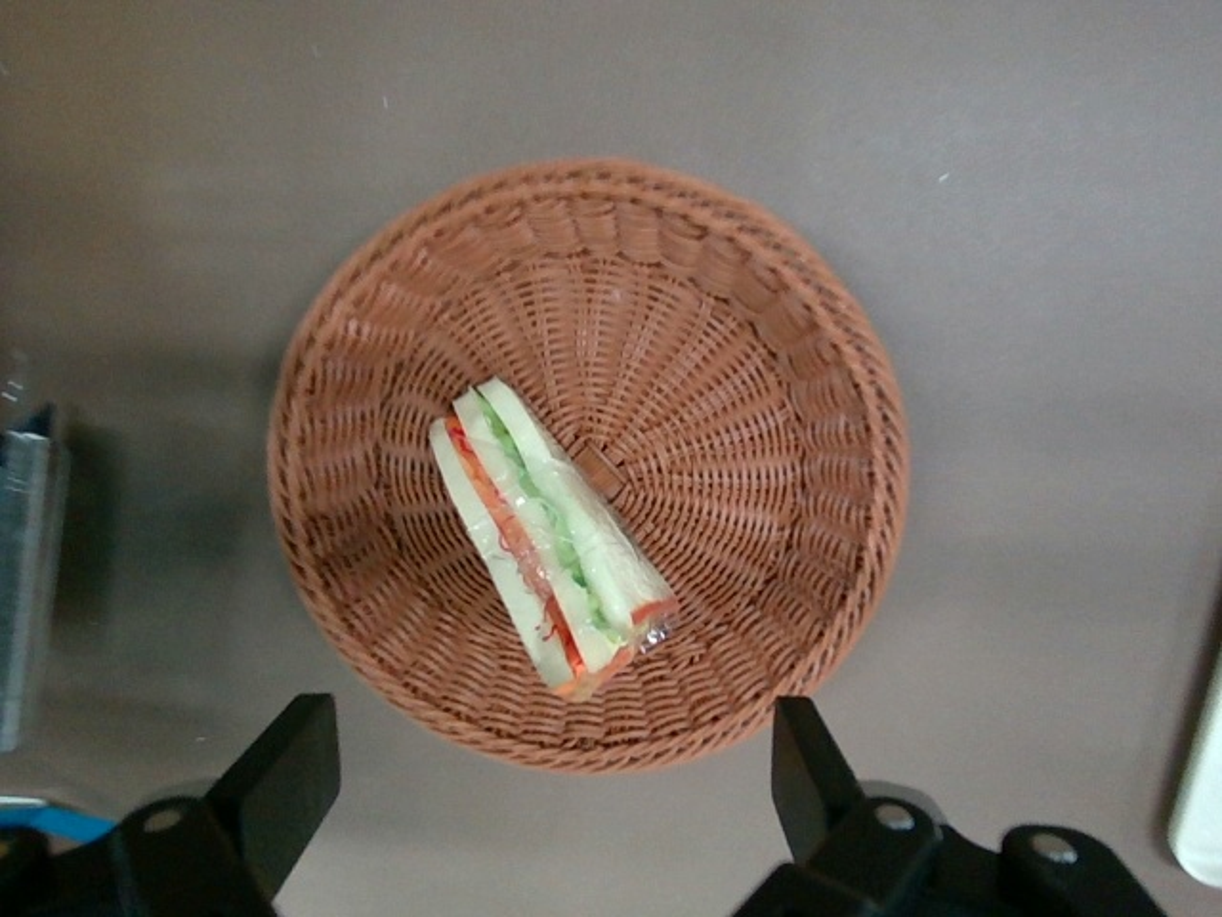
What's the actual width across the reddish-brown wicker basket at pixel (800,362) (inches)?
11.4

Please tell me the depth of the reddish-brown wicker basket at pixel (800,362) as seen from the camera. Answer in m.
0.347

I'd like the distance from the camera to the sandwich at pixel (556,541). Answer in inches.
12.0

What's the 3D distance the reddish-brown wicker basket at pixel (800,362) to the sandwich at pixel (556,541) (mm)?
143

